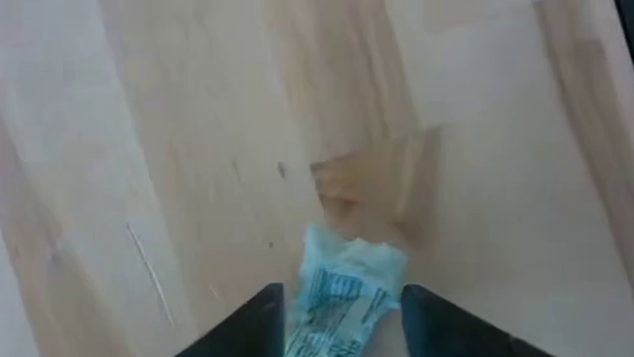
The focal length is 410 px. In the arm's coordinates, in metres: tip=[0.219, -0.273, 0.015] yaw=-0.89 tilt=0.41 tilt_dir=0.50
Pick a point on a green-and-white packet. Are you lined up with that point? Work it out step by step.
Green-and-white packet: pixel (337, 322)
Going straight down, the gripper lands at: (346, 302)
Error right in the picture ≈ -0.004 m
Error up in the picture ≈ -0.005 m
Picture right, in the arm's axes = (cos(yaw), sin(yaw)) = (cos(-0.89), sin(-0.89)) = (0.629, -0.777)
Picture up, in the arm's axes = (-sin(yaw), cos(yaw)) = (0.777, 0.629)
Move = error right * picture right + error up * picture up = -0.004 * (0.629, -0.777) + (-0.005) * (0.777, 0.629) = (-0.006, 0.000) m
Target = tip + move = (0.219, -0.273) + (-0.006, 0.000) = (0.213, -0.273) m
Distance to move = sqrt((-0.006)^2 + 0.000^2) = 0.006 m
Lined up (within 0.02 m)? 0.006 < 0.02, so yes
